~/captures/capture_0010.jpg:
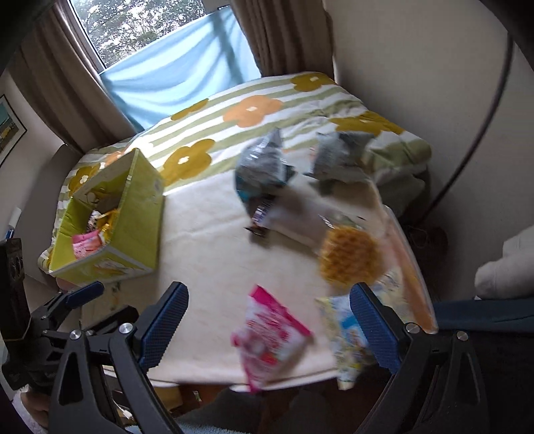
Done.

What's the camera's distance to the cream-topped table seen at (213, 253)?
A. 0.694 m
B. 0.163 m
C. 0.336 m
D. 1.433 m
C
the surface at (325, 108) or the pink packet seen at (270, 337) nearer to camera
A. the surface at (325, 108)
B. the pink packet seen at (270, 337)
B
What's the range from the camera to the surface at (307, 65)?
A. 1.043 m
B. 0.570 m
A
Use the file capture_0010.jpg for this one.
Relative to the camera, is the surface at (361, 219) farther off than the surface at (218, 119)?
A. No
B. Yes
A
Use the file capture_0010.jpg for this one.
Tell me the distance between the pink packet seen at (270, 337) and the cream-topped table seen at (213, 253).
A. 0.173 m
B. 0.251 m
A
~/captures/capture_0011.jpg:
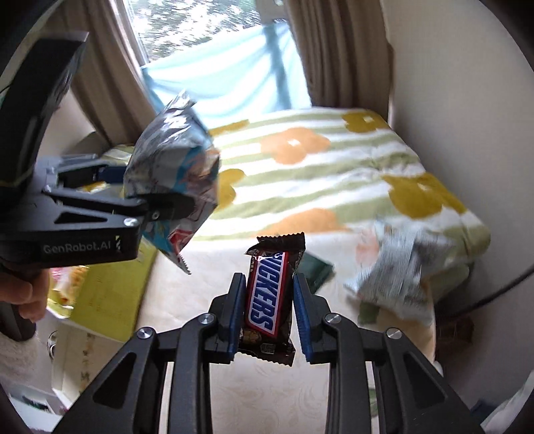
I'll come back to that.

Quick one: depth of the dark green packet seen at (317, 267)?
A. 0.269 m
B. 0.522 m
A
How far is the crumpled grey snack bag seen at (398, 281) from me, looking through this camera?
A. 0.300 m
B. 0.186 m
B
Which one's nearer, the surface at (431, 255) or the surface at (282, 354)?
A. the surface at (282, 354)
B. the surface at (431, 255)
A
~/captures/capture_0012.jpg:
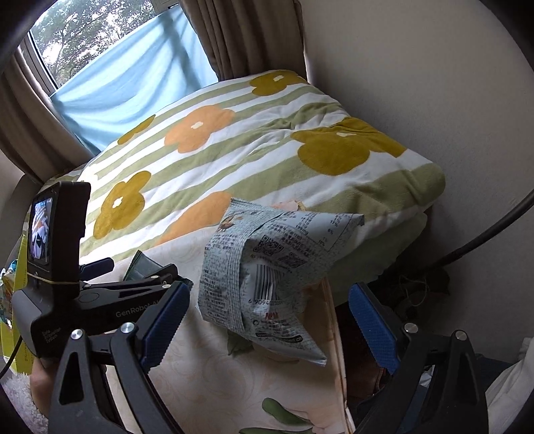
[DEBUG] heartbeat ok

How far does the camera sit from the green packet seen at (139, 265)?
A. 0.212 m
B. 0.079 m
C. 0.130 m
A
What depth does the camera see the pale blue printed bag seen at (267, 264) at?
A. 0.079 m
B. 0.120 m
B
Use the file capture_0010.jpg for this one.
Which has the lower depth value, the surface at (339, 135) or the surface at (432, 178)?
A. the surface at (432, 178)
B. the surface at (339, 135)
B
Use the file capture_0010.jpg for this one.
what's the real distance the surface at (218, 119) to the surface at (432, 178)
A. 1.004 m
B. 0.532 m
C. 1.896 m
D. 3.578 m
A
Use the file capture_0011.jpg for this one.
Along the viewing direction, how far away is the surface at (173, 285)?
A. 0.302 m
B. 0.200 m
A
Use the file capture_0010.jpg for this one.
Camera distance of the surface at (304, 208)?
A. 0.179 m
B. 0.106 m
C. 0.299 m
C
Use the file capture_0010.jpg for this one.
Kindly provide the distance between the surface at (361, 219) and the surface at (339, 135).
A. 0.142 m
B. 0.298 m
A
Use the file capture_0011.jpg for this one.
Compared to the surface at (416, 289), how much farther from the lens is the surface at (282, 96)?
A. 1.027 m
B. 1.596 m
A
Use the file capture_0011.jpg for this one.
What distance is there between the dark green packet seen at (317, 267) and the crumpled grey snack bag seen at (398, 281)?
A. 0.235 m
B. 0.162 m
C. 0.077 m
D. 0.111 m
D
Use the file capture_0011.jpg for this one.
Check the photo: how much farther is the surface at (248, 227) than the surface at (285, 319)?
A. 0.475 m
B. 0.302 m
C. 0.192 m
A
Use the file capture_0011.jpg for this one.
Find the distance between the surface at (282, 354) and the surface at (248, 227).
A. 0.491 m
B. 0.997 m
A
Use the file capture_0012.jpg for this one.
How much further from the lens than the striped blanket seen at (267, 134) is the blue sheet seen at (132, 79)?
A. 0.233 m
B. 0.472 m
A
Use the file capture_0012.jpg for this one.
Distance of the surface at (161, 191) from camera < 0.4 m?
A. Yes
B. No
B
